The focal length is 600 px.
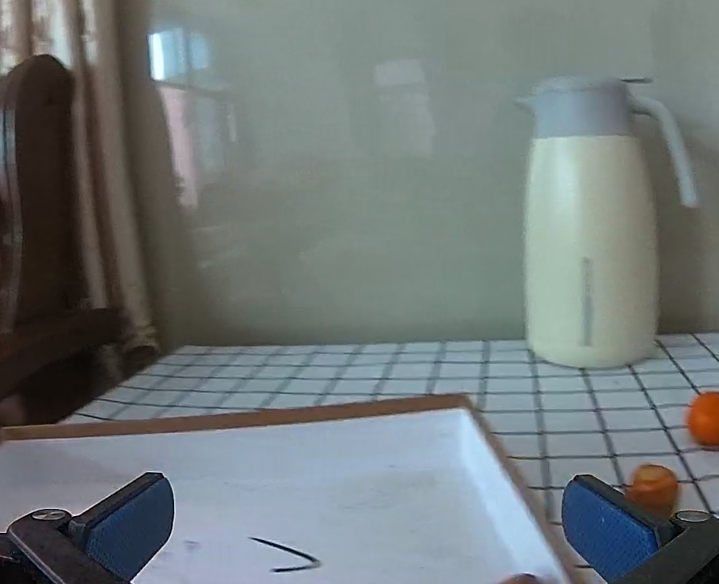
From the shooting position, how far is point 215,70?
703 millimetres

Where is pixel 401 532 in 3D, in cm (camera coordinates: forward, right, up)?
(30.2, 2.2, -12.9)

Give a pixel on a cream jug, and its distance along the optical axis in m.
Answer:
(593, 232), 0.501 m

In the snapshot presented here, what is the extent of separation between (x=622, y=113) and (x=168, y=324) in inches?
24.01

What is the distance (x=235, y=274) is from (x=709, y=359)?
0.56 m

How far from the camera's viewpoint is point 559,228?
0.52m

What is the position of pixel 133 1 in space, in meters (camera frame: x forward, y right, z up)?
(0.713, -0.311, 0.404)

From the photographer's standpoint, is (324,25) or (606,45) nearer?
(606,45)

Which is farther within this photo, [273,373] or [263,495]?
[273,373]

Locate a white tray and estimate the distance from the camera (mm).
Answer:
(450, 463), 365 mm

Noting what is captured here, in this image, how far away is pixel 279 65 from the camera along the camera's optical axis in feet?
2.24

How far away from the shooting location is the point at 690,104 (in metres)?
0.58

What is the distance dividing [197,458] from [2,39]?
0.69 m

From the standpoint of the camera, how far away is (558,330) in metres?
0.53

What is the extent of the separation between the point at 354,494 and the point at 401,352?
29.9 cm

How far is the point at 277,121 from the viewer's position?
696mm

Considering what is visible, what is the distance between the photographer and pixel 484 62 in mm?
628

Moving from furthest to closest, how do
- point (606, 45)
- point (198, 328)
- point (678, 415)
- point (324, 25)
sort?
point (198, 328), point (324, 25), point (606, 45), point (678, 415)

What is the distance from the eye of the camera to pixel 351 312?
28.10 inches
